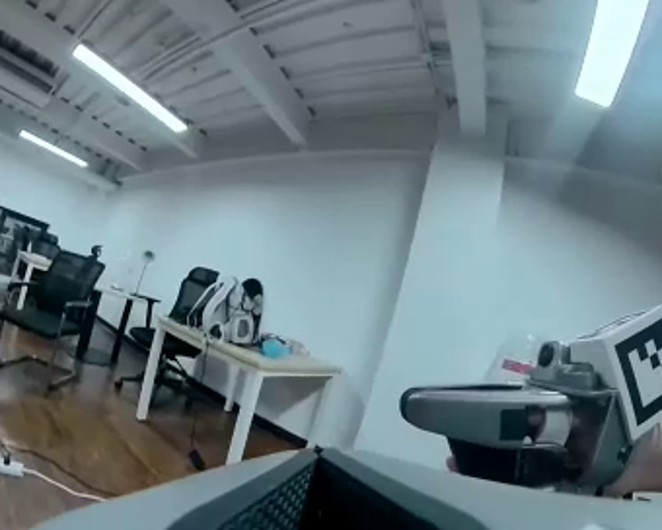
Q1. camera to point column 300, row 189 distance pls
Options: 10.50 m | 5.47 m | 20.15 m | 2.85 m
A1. 2.85 m

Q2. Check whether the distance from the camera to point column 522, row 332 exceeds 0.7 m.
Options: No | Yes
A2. Yes

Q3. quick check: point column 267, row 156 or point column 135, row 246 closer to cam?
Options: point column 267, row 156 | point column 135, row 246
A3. point column 267, row 156

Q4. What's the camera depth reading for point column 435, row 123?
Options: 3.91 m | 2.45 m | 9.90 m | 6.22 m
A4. 2.45 m

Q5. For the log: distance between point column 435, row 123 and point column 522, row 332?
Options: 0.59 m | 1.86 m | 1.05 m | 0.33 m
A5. 1.86 m

